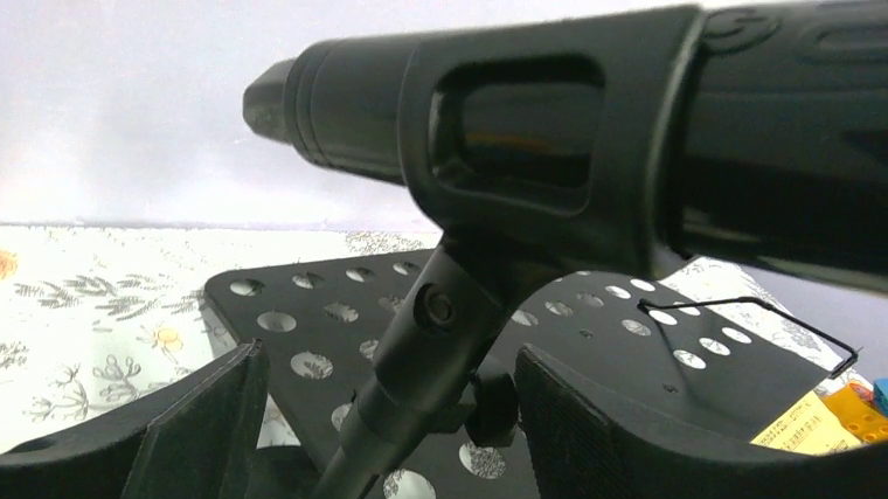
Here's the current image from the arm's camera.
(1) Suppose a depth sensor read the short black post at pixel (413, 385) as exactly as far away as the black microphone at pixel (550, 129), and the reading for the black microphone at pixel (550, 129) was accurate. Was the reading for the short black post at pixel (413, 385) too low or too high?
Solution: too low
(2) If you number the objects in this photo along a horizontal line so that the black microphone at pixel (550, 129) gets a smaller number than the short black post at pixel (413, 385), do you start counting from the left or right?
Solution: right
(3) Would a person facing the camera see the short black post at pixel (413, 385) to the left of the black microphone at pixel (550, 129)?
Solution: no
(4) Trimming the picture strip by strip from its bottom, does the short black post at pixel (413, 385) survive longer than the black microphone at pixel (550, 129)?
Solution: no
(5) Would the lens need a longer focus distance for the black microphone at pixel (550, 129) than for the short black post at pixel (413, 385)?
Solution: no
